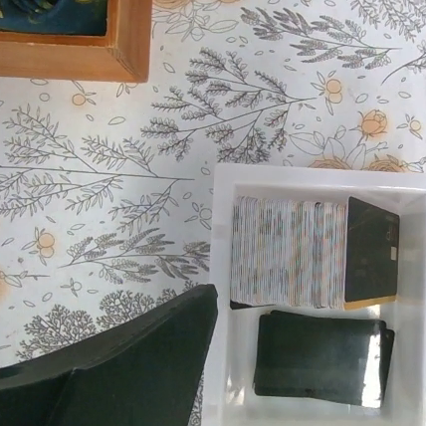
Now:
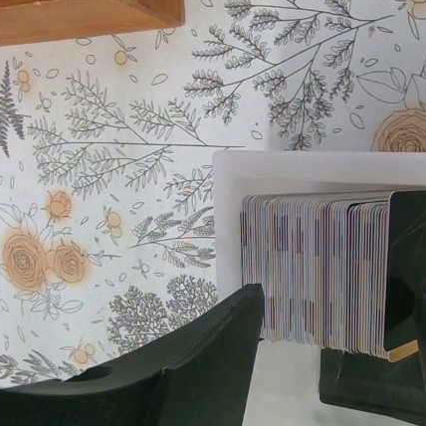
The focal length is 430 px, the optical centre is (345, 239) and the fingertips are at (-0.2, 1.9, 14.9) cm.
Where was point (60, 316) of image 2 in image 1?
out of view
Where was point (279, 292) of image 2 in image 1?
[262, 264]
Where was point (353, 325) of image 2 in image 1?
[319, 287]
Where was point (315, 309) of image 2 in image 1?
[289, 275]
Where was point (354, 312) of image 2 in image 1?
[320, 276]
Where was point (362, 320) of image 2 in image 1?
[326, 282]
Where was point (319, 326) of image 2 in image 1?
[292, 289]
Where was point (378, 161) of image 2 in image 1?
[336, 175]
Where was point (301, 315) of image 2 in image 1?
[278, 281]
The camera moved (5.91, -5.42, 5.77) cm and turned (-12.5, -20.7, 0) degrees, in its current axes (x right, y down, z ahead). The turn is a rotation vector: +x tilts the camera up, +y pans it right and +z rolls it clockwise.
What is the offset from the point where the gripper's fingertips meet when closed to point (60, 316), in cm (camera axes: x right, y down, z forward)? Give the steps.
In image 1: out of view, so can't triangulate
Depth by eye ≈ 29.8 cm
Right of the camera ≈ -20.1 cm
Down from the camera ≈ 5.4 cm
From the fingertips = (right, down, depth) - fingertips = (-20.1, 5.4, 29.8) - (-0.2, 1.9, 14.9) = (-19.9, 3.5, 14.9) cm
Between the fingers? no
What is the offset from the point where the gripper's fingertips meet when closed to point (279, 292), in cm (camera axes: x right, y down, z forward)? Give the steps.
In image 1: (262, 264)
Lens distortion: small
Corrected for the turn = (262, 264) rotated by (12.5, 20.7, 0) degrees = (420, 169)
Disparity in x = 420 - 279 = 141 px
Pixels from centre = 420 - 345 = 75 px
Depth = (focal length * move right - pixels from centre * move ahead) / disparity = (430 * 5.91 - 75 * 5.77) / 141 = (2541.3 - 432.75) / 141 = 2108.55 / 141 = 15.0 cm
Right of the camera = (x - centre x) * depth / focal length = (279 - 345) * 15.0 / 430 = -2.3 cm
Down from the camera = (y - centre y) * depth / focal length = (292 - 239) * 15.0 / 430 = 1.8 cm
From the fingertips = (right, down, depth) - fingertips = (-2.3, 1.8, 15.0) - (-0.2, 1.9, 14.9) = (-2.1, -0.1, 0.1) cm
Between the fingers? maybe
